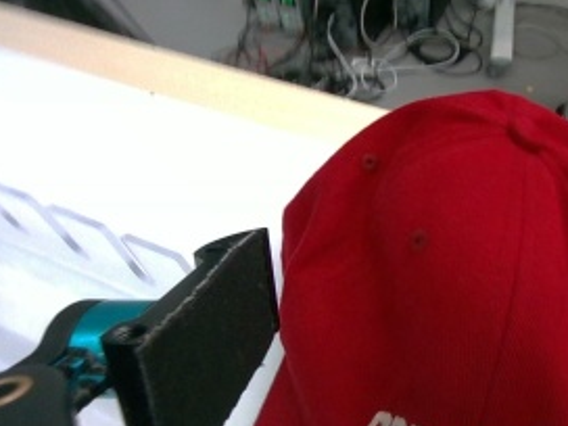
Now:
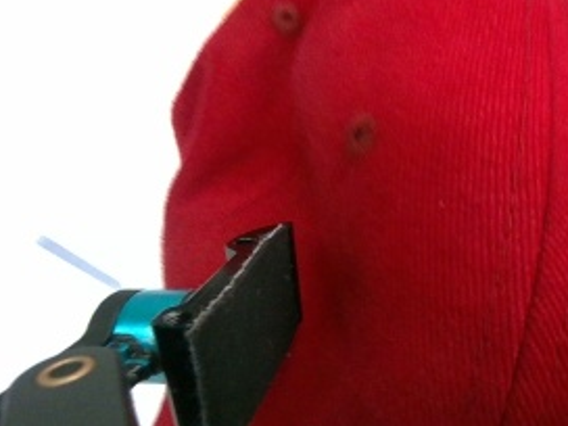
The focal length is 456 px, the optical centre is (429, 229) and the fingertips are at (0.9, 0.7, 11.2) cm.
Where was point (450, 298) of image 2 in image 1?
[463, 327]
